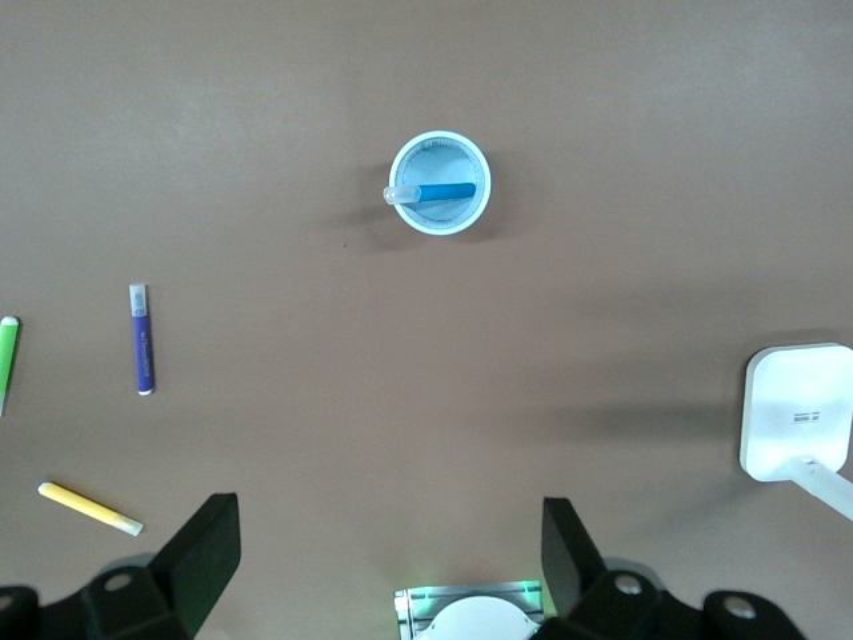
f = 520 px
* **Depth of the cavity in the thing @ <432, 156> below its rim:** 93 millimetres
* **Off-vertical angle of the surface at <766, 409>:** 89°
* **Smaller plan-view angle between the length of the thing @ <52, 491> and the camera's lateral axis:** 28°
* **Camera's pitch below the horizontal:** 75°
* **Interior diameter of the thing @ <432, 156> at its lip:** 81 millimetres
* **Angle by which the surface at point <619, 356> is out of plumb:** 90°
